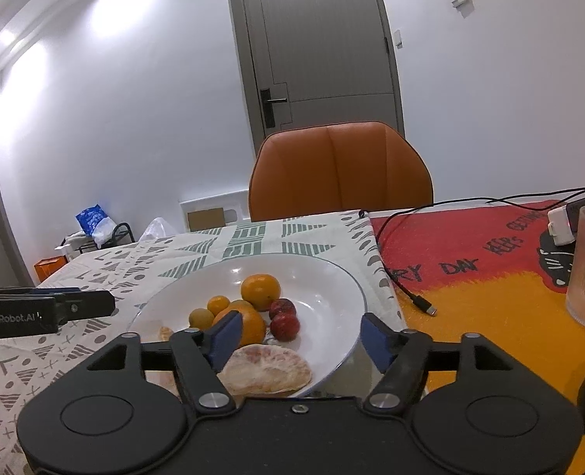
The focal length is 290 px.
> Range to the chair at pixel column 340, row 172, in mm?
roughly 771 mm
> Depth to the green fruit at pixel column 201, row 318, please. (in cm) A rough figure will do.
roughly 25 cm
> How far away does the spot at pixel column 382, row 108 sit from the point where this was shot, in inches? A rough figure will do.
roughly 60 in
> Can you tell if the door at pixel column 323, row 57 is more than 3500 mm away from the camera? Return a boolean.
false
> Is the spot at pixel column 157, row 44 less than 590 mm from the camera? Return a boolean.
false
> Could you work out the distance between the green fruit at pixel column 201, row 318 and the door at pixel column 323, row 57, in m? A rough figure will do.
roughly 1.64 m
